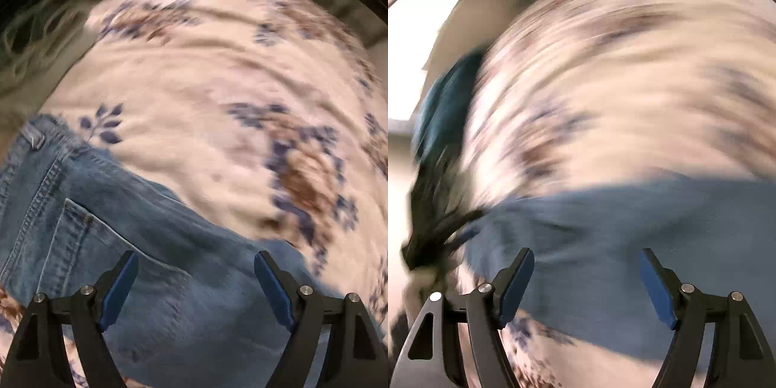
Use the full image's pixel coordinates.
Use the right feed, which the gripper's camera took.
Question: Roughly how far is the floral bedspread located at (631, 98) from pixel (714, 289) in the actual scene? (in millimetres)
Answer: 291

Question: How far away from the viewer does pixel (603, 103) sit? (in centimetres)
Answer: 28.8

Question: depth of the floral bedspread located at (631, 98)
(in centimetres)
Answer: 25.5

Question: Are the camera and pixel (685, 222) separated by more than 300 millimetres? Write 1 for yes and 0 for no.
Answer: 0

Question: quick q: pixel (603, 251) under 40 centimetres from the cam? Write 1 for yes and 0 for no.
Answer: 1

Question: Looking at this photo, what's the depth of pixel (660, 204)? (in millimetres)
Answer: 213

